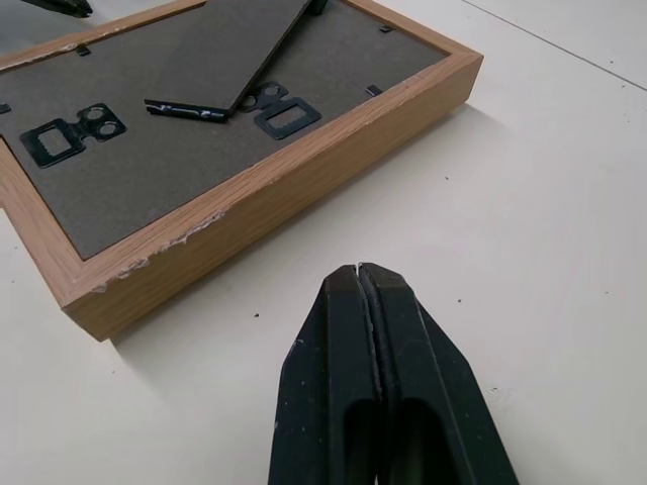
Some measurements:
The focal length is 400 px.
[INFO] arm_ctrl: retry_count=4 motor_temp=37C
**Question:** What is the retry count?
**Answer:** 4

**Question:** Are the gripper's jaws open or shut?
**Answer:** Shut

**Question:** If I'm looking through this camera, how far away is pixel (117,126)?
**Answer:** 0.136 m

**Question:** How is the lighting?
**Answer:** Bright, with soft shadows

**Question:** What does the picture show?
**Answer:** A wooden picture frame lies face down on a white surface, with a black gripper in front of it.

**Question:** Which is farther out, the fold-out stand seen at (248,52) or pixel (60,251)?
**Answer:** the fold-out stand seen at (248,52)

